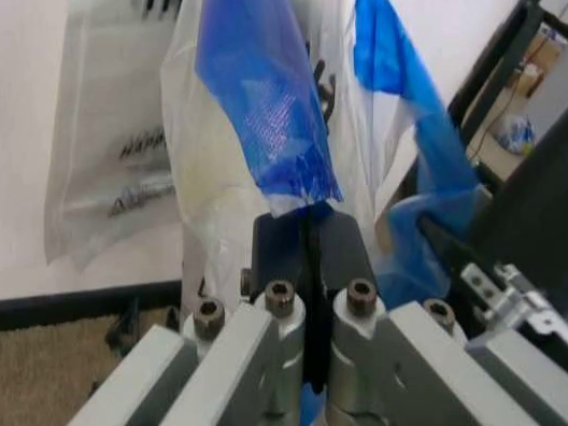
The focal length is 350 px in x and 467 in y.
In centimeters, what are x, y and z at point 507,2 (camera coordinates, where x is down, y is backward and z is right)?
(-26.3, -59.0, 37.2)

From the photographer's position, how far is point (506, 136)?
2234 millimetres

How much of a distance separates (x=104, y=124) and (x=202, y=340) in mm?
298

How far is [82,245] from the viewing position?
1.266 feet

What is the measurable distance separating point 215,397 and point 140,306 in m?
0.599

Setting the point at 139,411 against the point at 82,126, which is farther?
the point at 82,126

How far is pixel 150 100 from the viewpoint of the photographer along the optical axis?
0.355m

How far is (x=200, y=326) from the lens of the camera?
0.284 ft

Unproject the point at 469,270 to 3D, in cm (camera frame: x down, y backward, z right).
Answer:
(2.9, -24.4, 12.7)

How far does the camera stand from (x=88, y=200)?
36.6 cm

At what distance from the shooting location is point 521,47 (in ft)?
3.408

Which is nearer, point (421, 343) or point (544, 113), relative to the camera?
point (421, 343)

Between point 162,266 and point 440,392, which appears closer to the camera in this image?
point 440,392

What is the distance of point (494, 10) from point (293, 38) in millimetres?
618

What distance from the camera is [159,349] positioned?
72 millimetres

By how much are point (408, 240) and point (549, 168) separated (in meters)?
0.618

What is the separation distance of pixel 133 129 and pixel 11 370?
34.5 cm

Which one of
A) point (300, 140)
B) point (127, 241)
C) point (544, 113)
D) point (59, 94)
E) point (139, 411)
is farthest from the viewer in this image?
point (544, 113)

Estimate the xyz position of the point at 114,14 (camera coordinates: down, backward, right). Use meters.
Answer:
(-0.121, -0.273, -0.137)

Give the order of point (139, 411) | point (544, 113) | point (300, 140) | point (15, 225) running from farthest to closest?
point (544, 113) → point (15, 225) → point (300, 140) → point (139, 411)

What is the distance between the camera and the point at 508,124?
225.0 centimetres

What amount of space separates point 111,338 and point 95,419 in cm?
57.5

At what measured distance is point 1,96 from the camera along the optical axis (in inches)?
12.97
